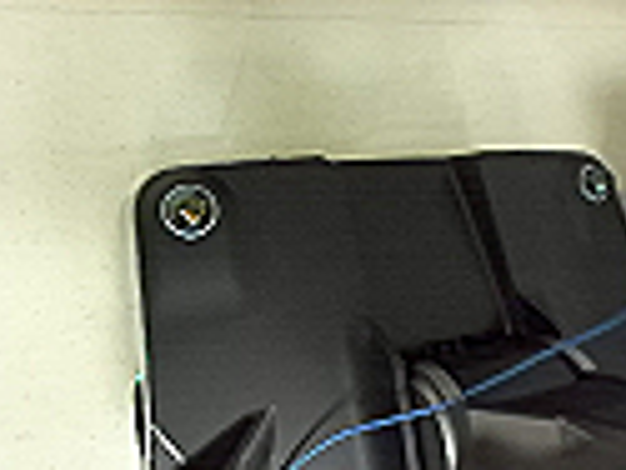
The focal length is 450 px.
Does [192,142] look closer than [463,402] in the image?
No

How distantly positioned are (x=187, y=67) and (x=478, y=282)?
0.587 m

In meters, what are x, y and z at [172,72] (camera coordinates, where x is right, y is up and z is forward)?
(-0.234, 0.274, 0.775)

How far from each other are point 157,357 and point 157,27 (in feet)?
1.952

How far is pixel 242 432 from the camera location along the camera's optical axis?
0.397ft

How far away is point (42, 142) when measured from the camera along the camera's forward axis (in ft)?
2.325

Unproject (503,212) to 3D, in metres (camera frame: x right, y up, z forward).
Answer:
(0.241, 0.029, 0.563)

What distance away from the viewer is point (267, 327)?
17.87 inches

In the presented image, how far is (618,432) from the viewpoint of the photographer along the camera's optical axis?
24.5 centimetres

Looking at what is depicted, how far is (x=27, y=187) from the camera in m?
0.694

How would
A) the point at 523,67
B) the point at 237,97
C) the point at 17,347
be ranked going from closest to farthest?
the point at 17,347 → the point at 237,97 → the point at 523,67

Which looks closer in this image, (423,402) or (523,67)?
(423,402)

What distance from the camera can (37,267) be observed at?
2.217 ft

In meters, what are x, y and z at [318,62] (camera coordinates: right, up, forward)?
(0.010, 0.326, 0.855)

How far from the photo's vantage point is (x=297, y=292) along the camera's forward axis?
1.538 ft

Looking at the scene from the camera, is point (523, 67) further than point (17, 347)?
Yes

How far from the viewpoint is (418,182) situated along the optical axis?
0.593 m

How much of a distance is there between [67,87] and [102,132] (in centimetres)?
8.8

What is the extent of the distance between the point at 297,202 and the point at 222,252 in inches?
3.81

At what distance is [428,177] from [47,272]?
1.832 feet

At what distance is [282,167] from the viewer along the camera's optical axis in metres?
0.502

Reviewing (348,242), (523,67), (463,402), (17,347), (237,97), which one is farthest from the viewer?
(523,67)

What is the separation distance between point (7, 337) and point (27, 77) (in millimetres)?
391
